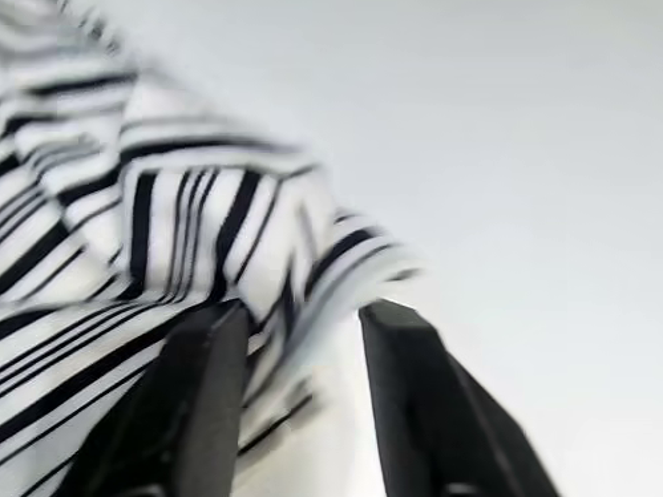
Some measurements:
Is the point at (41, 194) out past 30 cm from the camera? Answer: No.
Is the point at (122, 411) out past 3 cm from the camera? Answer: Yes.
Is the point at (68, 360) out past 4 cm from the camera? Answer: Yes.
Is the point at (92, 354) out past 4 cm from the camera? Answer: Yes.
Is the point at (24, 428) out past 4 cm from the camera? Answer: Yes.
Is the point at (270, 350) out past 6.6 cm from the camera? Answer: Yes.
